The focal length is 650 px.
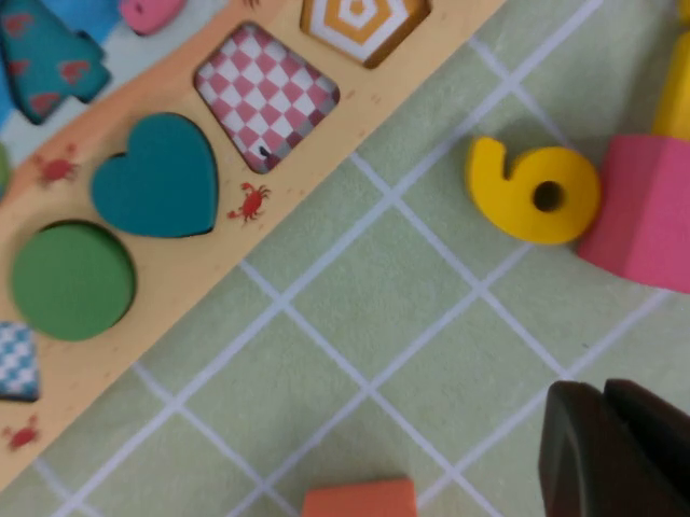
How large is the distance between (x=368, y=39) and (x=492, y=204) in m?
0.059

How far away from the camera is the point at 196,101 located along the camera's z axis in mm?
188

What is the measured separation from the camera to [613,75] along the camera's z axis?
192 millimetres

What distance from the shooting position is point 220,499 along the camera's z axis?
0.224 meters

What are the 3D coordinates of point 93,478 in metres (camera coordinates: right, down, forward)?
(-0.086, 0.072, 0.223)

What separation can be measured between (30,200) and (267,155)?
7.1cm

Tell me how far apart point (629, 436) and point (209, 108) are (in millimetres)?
144

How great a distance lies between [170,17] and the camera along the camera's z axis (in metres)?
0.182

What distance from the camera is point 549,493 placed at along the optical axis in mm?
111

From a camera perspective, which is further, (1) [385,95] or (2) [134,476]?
(2) [134,476]

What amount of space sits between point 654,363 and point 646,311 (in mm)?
18

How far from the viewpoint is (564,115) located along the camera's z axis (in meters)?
0.194

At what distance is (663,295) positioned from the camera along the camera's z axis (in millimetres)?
205

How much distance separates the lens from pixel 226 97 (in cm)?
19.1

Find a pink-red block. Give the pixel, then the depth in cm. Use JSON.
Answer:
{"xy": [647, 215], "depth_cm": 16.4}

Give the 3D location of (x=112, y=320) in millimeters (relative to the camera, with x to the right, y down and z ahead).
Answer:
(-69, 16, 194)
